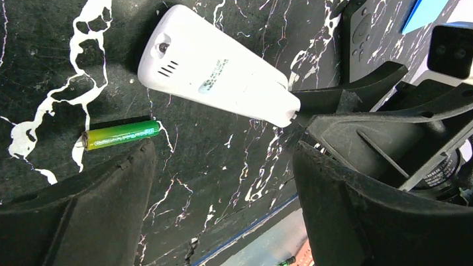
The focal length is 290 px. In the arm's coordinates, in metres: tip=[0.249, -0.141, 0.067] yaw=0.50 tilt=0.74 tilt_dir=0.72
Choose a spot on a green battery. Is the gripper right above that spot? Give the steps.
Green battery: pixel (106, 136)
Where the gripper would land: (166, 94)
Gap right in the image ≈ -0.043 m
Gap up in the image ≈ -0.002 m
Image right, in the arm's axes = (cos(yaw), sin(yaw)) = (cos(0.50), sin(0.50)) = (0.878, 0.479)
Image up, in the arm's axes = (-sin(yaw), cos(yaw)) = (-0.479, 0.878)
Move = gap right × image right + gap up × image up = -0.043 × (0.878, 0.479) + (-0.002) × (-0.479, 0.878) = (-0.037, -0.022) m
Target = tip + move = (0.249, -0.141) + (-0.037, -0.022) = (0.212, -0.163) m
Distance to move = √((-0.037)² + (-0.022)²) = 0.043 m
Lined up (within 0.02 m)? 0.043 ≥ 0.02, so no
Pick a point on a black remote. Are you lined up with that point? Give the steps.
Black remote: pixel (356, 15)
Where the gripper would land: (166, 94)
Gap right in the image ≈ 0.200 m
Gap up in the image ≈ -0.001 m
Image right, in the arm's axes = (cos(yaw), sin(yaw)) = (cos(0.50), sin(0.50)) = (0.878, 0.479)
Image up, in the arm's axes = (-sin(yaw), cos(yaw)) = (-0.479, 0.878)
Move = gap right × image right + gap up × image up = 0.200 × (0.878, 0.479) + (-0.001) × (-0.479, 0.878) = (0.176, 0.095) m
Target = tip + move = (0.249, -0.141) + (0.176, 0.095) = (0.425, -0.046) m
Distance to move = √(0.176² + 0.095²) = 0.200 m
Lined up (within 0.02 m)? 0.200 ≥ 0.02, so no
